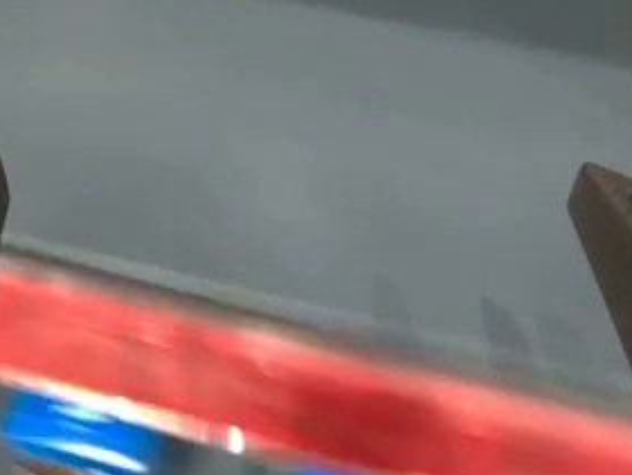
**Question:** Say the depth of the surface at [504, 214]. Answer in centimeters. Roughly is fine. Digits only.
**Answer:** 27

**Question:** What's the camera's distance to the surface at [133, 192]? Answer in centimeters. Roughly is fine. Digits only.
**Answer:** 25

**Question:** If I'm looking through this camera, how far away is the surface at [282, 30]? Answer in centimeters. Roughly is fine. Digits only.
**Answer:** 30

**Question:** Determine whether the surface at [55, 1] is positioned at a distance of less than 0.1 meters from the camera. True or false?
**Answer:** false

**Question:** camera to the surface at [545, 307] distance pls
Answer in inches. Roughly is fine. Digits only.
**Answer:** 10

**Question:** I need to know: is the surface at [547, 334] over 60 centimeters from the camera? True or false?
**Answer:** false

